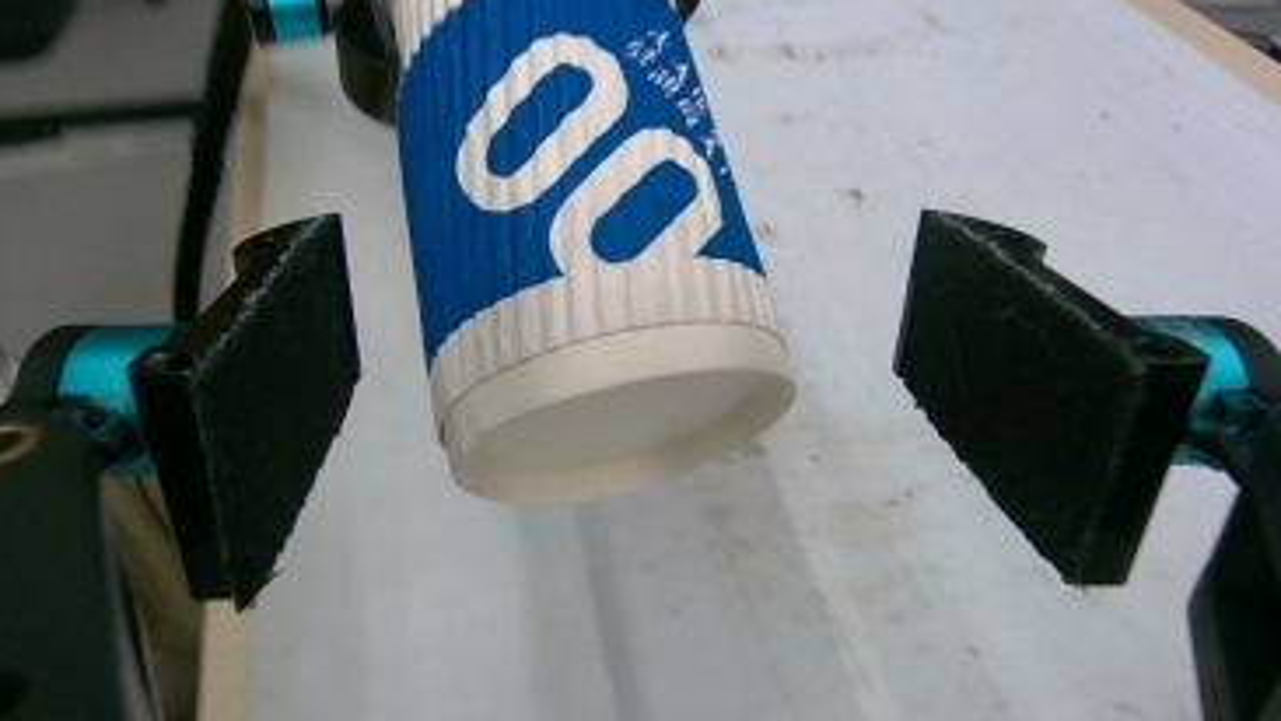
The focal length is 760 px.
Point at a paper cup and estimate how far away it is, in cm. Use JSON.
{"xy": [607, 344], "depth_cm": 10.5}
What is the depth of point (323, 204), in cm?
33.9
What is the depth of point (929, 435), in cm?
25.9
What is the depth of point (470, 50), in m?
0.13
